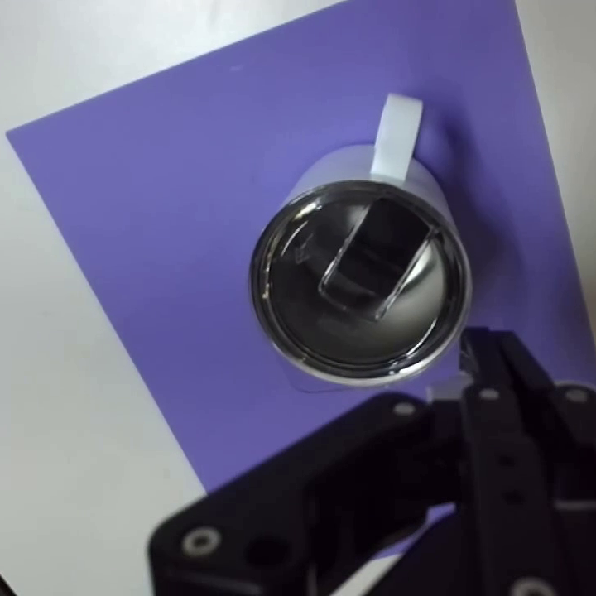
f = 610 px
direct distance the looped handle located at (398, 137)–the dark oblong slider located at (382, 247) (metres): 0.042
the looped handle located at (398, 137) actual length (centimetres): 3.1
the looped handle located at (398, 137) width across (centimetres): 1.5
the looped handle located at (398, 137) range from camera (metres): 0.231
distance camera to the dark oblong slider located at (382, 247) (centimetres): 23.5
